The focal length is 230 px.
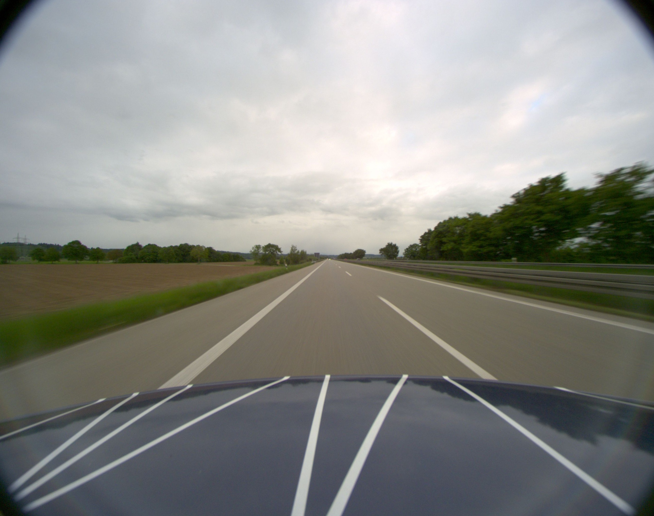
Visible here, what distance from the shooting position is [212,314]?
24.2 ft

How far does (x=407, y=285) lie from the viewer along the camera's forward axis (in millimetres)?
12889

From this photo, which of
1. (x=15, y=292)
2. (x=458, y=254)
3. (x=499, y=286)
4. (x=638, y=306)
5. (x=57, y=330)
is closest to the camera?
(x=57, y=330)

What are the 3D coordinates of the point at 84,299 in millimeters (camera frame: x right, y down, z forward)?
(-23375, 3702, 22045)

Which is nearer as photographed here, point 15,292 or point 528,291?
point 528,291

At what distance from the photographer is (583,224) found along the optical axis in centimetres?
2423

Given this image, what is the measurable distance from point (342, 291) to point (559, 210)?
34.5m

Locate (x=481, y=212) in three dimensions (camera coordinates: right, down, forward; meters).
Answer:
(32.24, -10.03, 48.28)

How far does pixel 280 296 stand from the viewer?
10.6 meters

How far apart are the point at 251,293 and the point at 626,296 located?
12876 mm

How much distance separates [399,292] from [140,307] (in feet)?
31.0

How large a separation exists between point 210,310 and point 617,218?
37.3 meters

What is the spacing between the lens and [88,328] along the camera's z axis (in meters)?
5.12

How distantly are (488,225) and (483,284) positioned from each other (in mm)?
36773

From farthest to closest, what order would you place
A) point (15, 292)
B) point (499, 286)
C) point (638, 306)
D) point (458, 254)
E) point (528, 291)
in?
point (458, 254), point (15, 292), point (499, 286), point (528, 291), point (638, 306)

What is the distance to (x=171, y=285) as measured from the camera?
33278mm

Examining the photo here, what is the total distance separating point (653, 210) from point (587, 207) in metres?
5.17

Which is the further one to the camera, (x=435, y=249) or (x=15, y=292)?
(x=435, y=249)

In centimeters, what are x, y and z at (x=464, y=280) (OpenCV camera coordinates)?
(786, 118, 1330)

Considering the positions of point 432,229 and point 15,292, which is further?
point 432,229

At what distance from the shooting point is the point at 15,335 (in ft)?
13.9

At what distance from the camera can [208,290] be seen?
10036 mm

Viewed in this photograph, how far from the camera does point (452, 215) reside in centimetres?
5384
